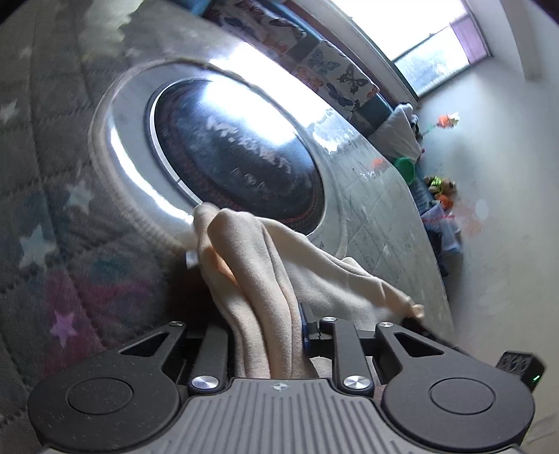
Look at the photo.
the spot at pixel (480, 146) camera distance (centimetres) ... 189.6
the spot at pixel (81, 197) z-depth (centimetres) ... 12.3
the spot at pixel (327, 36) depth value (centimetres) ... 172.6
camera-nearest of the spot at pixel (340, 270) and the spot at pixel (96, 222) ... spot at pixel (96, 222)
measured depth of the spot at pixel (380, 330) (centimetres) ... 9.4
